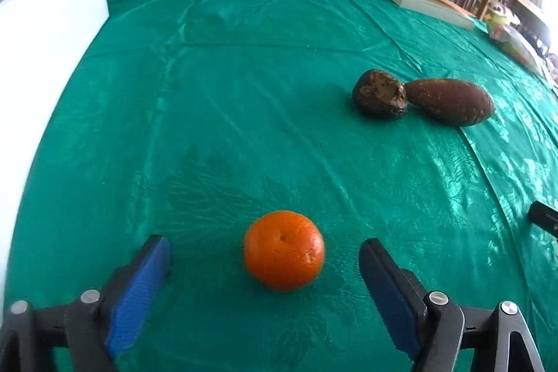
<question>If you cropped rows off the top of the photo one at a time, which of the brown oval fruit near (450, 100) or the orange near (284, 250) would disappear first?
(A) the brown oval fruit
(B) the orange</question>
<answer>A</answer>
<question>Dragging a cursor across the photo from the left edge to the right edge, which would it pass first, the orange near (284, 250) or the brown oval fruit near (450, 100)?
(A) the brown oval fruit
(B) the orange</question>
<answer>B</answer>
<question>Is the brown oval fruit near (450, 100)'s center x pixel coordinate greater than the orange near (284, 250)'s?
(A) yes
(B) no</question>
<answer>A</answer>
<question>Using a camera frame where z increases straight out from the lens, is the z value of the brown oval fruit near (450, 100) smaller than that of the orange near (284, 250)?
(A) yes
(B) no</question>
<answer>B</answer>
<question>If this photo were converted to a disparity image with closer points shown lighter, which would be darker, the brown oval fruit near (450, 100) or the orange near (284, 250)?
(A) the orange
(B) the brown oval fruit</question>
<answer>B</answer>
